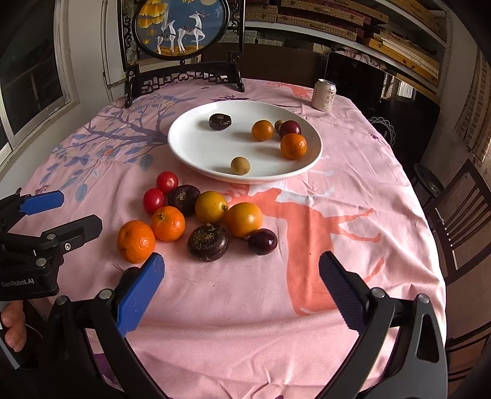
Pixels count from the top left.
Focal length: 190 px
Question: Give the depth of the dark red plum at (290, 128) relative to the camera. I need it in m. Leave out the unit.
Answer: 0.295

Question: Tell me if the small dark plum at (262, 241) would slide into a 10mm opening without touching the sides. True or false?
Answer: False.

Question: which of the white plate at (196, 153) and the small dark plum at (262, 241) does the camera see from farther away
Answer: white plate

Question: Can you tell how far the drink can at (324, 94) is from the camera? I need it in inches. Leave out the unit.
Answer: 16.9

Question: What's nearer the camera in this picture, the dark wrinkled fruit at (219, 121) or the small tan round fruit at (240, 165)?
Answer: small tan round fruit

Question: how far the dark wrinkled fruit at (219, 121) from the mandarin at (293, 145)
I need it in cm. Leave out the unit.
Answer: 14.2

